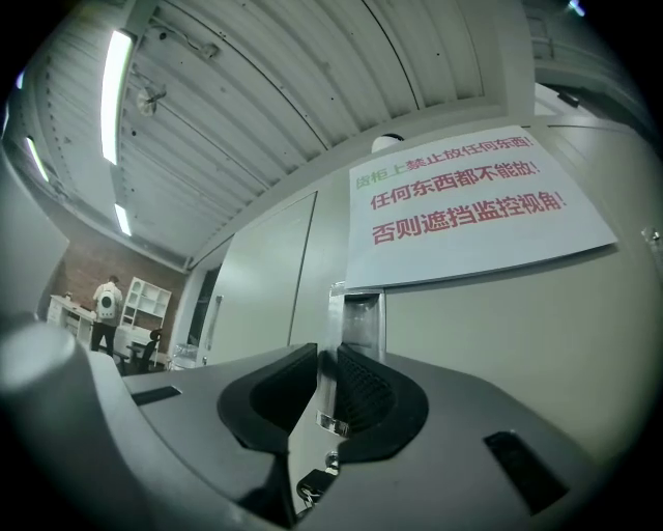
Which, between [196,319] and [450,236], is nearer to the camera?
[450,236]

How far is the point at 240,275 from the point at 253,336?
0.404ft

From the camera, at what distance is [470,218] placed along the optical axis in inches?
3.11

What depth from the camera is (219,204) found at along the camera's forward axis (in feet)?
5.48

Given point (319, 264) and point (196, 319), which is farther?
point (196, 319)

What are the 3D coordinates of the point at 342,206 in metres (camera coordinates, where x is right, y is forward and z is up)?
(0.014, 0.162, 0.065)

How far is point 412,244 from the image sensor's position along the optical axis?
9.6 cm

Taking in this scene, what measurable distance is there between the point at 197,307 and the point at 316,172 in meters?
3.57

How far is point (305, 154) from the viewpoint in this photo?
1.13 metres

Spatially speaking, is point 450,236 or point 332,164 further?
point 332,164

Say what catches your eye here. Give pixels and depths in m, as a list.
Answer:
- metal handle (357,316): 0.113 m

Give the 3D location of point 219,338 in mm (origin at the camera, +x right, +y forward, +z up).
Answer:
(-182, 215, -119)

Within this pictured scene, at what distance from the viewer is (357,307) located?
0.12m

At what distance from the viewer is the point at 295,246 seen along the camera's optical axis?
0.18 m

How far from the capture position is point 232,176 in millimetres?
1313

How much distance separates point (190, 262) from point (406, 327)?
15.932 feet

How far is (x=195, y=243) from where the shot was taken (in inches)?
102.30

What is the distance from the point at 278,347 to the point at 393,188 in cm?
18.3
